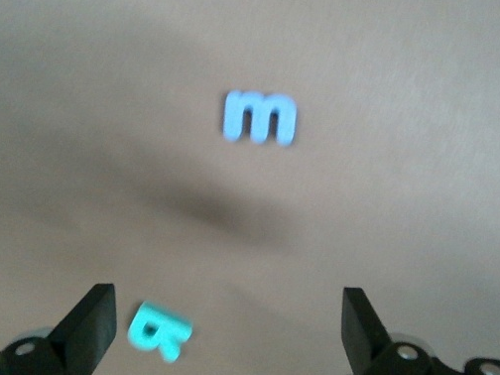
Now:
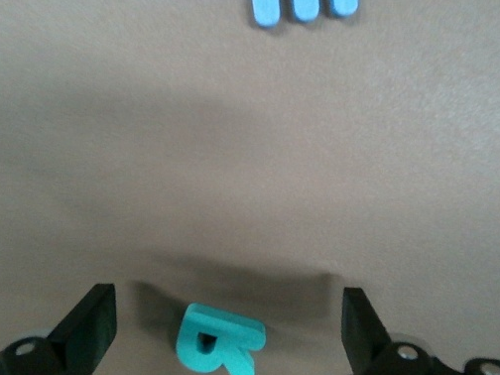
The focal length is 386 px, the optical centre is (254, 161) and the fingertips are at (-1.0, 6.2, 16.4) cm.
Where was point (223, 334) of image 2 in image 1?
[163, 326]
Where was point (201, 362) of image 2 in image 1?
[144, 343]
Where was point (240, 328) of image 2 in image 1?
[175, 323]
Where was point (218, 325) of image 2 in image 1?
[160, 320]
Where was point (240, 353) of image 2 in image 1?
[172, 340]
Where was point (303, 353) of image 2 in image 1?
[215, 343]
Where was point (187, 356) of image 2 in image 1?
[134, 338]
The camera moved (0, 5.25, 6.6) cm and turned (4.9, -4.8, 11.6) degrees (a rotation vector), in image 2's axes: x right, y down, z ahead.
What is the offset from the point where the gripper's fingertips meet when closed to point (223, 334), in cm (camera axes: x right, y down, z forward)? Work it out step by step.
Same point in image 1: (163, 326)
Lens distortion: small
Corrected for the turn = (163, 326) rotated by (-4.9, 4.8, -11.6) degrees = (232, 376)
Shift in y = 376 − 334 = 42 px
Pixels from centre = 376 − 161 = 215 px
Depth = (focal length × move down − pixels from centre × move ahead) / shift = (386 × 5.25 − 215 × 6.6) / 42 = (2026.5 − 1419) / 42 = 607.5 / 42 = 14.5 cm
Right of the camera = (x − centre x) × depth / focal length = (223 − 254) × 14.5 / 386 = -1.2 cm
Down from the camera = (y − centre y) × depth / focal length = (334 − 161) × 14.5 / 386 = 6.5 cm
Offset = (right, down, depth) − fingertips = (-1.2, 6.5, 14.5) − (-1.0, 6.2, 16.4) = (-0.2, 0.3, -1.9) cm
If I closed now, would that point be between the fingertips? yes
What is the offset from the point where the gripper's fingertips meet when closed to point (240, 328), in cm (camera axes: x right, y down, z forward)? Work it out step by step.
Same point in image 1: (175, 323)
Lens distortion: small
Corrected for the turn = (175, 323) rotated by (-4.9, 4.8, -11.6) degrees = (244, 371)
Shift in y = 371 − 328 = 43 px
Pixels from centre = 371 − 161 = 210 px
Depth = (focal length × move down − pixels from centre × move ahead) / shift = (386 × 5.25 − 210 × 6.6) / 43 = (2026.5 − 1386) / 43 = 640.5 / 43 = 14.9 cm
Right of the camera = (x − centre x) × depth / focal length = (240 − 254) × 14.9 / 386 = -0.5 cm
Down from the camera = (y − centre y) × depth / focal length = (328 − 161) × 14.9 / 386 = 6.4 cm
Offset = (right, down, depth) − fingertips = (-0.5, 6.4, 14.9) − (-1.0, 6.2, 16.4) = (0.5, 0.2, -1.5) cm
If I closed now, would that point be between the fingertips? yes
